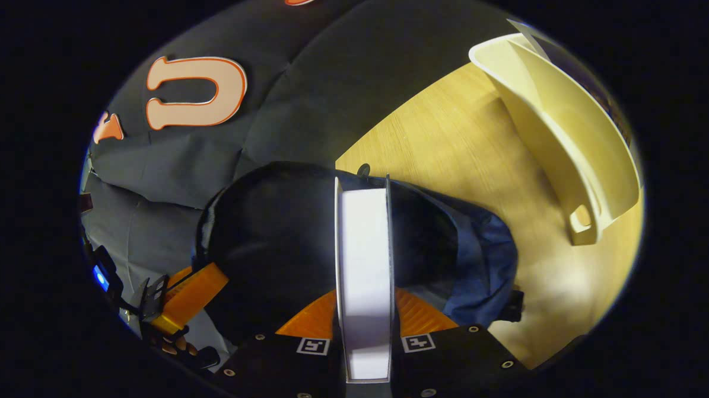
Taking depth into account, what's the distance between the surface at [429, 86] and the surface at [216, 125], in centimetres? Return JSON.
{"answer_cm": 58.1}

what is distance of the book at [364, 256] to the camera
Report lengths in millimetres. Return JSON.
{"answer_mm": 120}

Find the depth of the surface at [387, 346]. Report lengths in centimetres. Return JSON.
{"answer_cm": 9.0}

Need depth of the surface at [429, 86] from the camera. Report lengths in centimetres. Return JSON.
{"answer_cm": 41.0}

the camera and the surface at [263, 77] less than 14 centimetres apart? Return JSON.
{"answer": false}

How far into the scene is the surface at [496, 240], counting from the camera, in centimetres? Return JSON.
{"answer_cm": 22.1}

